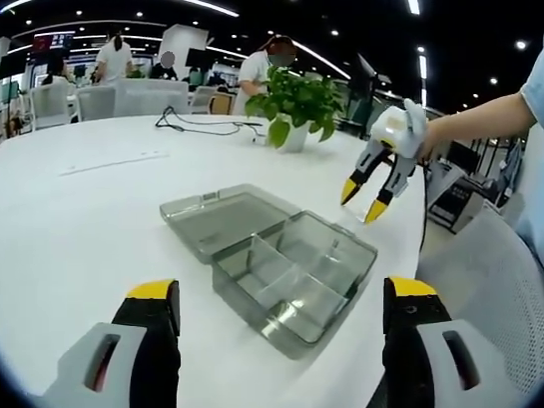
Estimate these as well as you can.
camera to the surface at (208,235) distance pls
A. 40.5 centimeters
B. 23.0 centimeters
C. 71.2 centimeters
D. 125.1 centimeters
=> B. 23.0 centimeters
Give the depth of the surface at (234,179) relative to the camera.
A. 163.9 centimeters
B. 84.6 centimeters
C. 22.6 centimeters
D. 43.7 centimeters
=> D. 43.7 centimeters
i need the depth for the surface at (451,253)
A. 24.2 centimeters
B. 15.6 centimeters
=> A. 24.2 centimeters
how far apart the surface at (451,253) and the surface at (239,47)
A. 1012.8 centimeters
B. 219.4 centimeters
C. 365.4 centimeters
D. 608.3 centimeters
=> D. 608.3 centimeters
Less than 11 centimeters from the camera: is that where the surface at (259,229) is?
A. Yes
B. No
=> B. No
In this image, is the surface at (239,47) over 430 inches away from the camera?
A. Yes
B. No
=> B. No
